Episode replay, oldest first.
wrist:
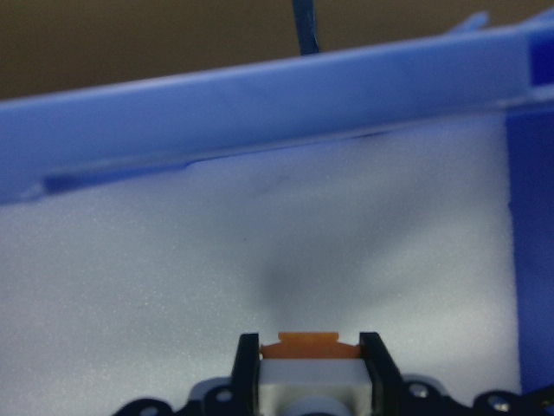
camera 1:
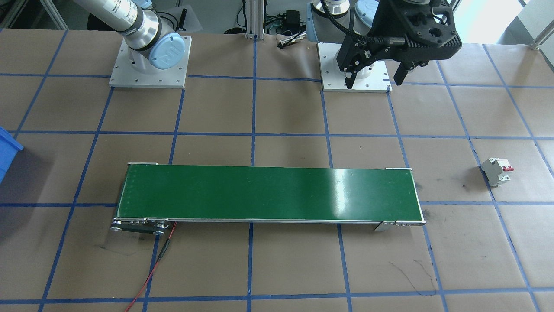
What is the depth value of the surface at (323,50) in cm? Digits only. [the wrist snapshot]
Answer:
20
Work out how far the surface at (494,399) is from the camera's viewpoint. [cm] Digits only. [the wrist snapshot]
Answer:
11
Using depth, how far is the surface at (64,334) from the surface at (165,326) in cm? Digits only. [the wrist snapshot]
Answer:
5
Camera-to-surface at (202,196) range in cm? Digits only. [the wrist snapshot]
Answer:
20
